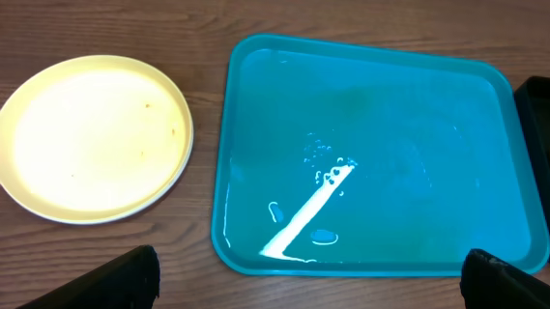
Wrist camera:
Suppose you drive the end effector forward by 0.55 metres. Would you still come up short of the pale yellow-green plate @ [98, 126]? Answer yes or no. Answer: no
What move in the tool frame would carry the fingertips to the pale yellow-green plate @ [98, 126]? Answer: 0.238 metres left; 0.055 metres down; 0.254 metres forward
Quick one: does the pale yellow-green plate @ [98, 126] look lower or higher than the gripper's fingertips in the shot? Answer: higher
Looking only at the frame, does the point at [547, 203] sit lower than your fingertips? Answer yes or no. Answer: no
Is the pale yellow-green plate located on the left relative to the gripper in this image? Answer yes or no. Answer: yes
